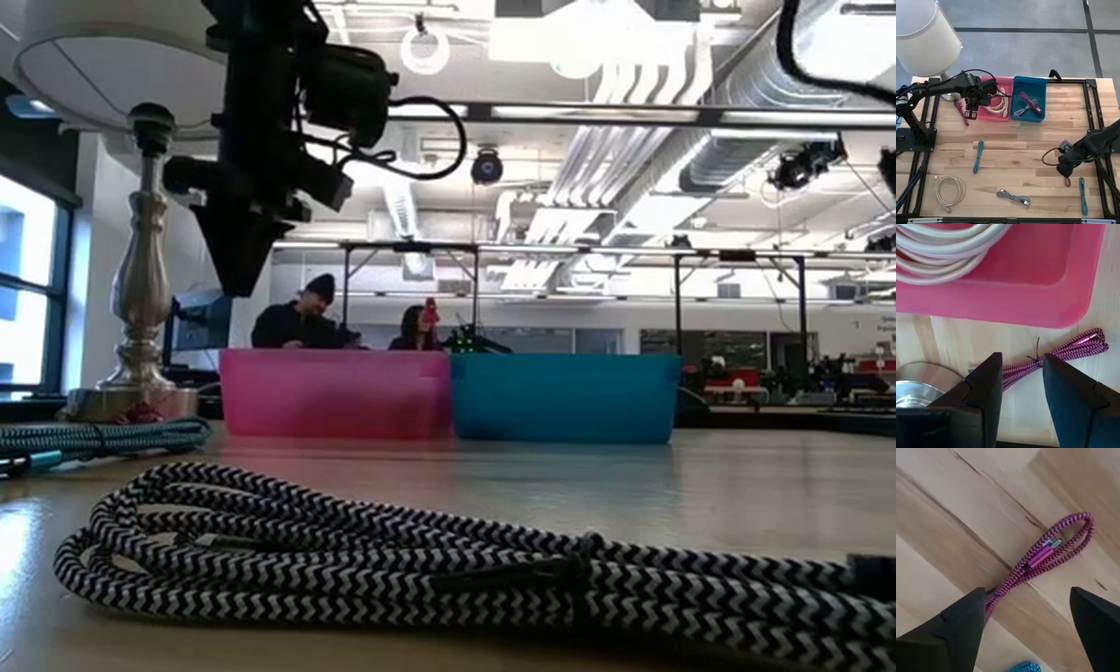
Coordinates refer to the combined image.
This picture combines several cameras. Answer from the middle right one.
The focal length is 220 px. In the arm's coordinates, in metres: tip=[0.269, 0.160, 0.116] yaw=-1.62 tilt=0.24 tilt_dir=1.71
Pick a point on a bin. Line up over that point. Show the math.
Bin: at (992, 292)
Going straight down, the gripper lands at: (1038, 327)
Offset right in the image ≈ -0.048 m
Offset up in the image ≈ 0.012 m
Image right, in the arm's axes = (cos(yaw), sin(yaw)) = (cos(-1.62), sin(-1.62)) = (-0.049, -0.999)
Image up, in the arm's axes = (-sin(yaw), cos(yaw)) = (0.999, -0.049)
Move = offset right · image right + offset up · image up = -0.048 · (-0.049, -0.999) + 0.012 · (0.999, -0.049) = (0.014, 0.047) m
Goal = tip + move = (0.269, 0.160) + (0.014, 0.047) = (0.283, 0.207) m
Length of the move = √(0.014² + 0.047²) = 0.049 m
Already lined up (within 0.02 m)? 0.049 ≥ 0.02, so no
